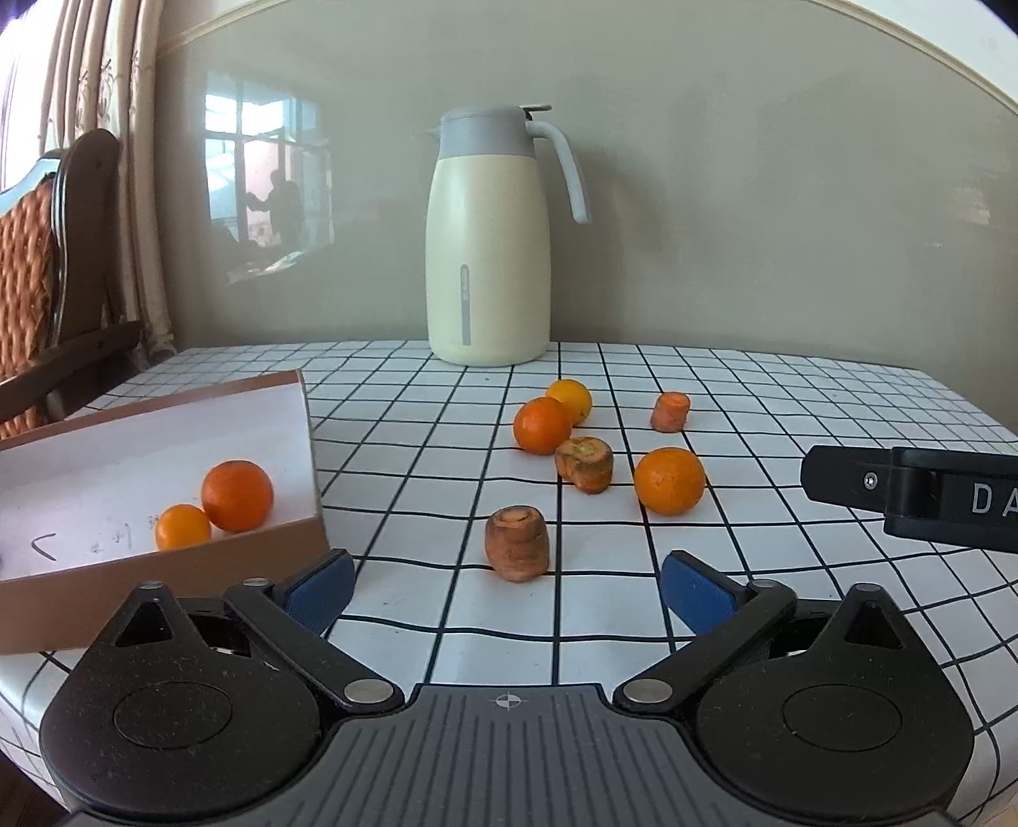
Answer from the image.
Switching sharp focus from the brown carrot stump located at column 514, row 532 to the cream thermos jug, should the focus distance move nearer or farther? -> farther
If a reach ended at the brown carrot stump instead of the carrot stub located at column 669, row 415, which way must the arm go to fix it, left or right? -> right
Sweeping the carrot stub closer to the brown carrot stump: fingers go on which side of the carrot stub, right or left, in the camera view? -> right
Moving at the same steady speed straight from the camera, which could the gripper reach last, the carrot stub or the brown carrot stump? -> the carrot stub
